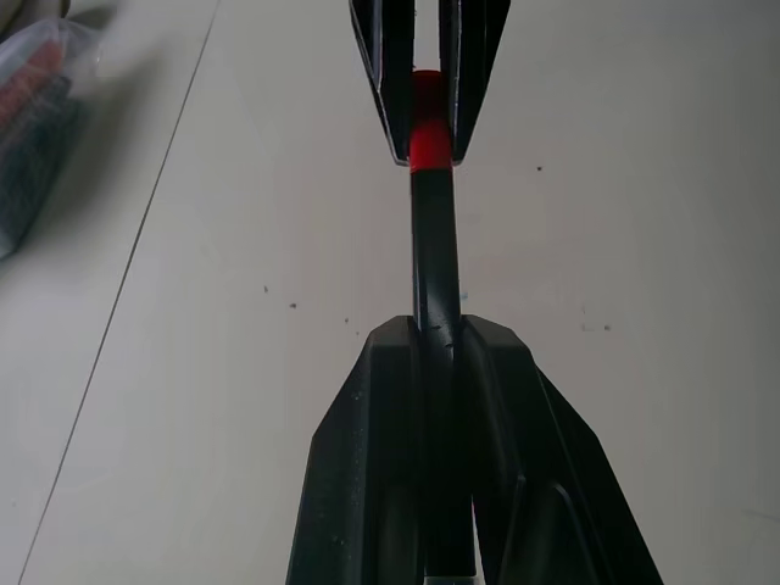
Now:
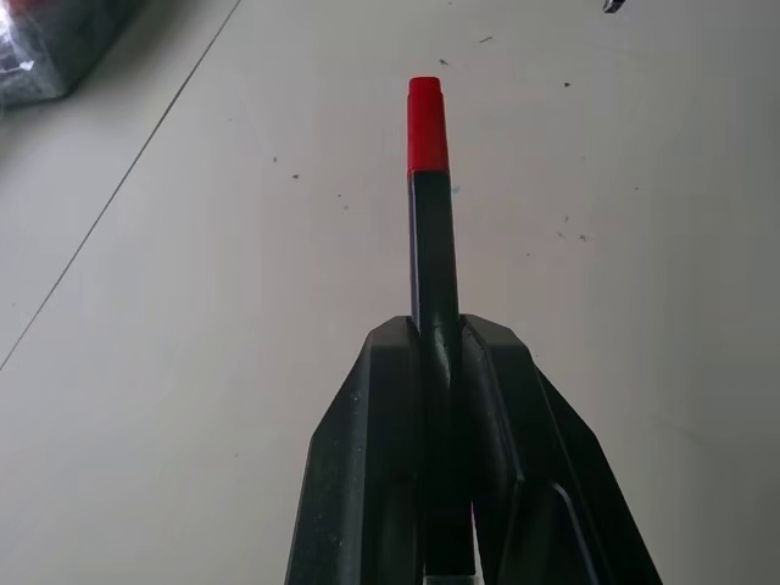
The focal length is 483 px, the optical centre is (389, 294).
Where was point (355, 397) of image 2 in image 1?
on the gripper
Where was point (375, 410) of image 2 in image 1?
on the gripper
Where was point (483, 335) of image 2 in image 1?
on the gripper
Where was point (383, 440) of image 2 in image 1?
on the gripper
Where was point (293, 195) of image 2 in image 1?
[286, 353]
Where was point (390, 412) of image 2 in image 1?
on the gripper
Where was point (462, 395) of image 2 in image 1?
on the gripper
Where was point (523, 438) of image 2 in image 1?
on the gripper
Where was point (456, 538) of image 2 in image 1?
on the gripper
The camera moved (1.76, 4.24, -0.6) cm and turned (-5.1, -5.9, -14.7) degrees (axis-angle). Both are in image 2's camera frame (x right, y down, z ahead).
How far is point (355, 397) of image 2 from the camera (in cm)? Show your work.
Match in image 1: it moves with the camera, so can't triangulate
Estimated depth ≈ 6.9 cm
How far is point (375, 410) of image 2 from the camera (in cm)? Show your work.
Match in image 1: it moves with the camera, so can't triangulate
Estimated depth ≈ 6.5 cm
